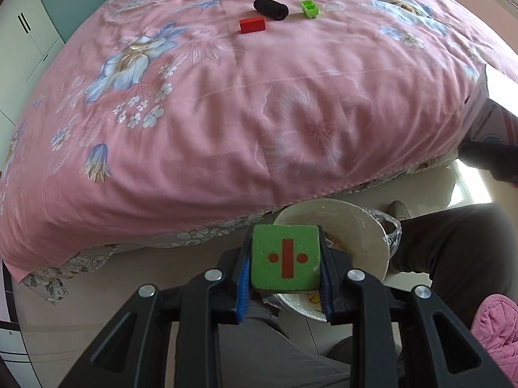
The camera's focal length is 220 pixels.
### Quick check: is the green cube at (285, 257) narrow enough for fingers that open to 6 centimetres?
yes

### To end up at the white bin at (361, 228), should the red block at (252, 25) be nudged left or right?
right

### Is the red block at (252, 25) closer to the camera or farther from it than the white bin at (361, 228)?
closer

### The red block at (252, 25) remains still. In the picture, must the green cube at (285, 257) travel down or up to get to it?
up

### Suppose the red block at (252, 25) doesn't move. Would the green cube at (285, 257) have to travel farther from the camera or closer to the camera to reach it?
farther

